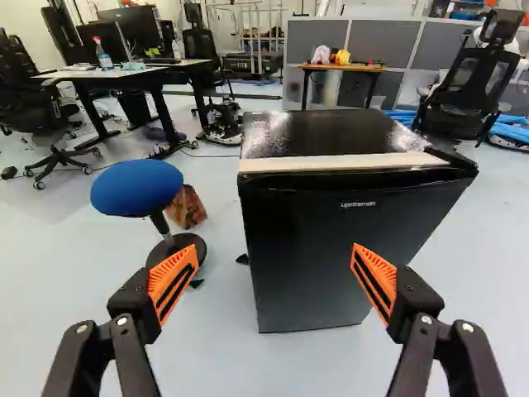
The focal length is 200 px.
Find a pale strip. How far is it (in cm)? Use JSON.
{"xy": [347, 161], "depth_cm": 38.6}
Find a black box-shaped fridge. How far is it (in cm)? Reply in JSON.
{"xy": [321, 241], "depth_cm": 46.2}
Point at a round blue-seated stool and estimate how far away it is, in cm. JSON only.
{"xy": [136, 188], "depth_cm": 65.7}
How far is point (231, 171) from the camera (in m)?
1.857
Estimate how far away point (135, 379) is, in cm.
8.0
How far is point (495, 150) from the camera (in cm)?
223.8
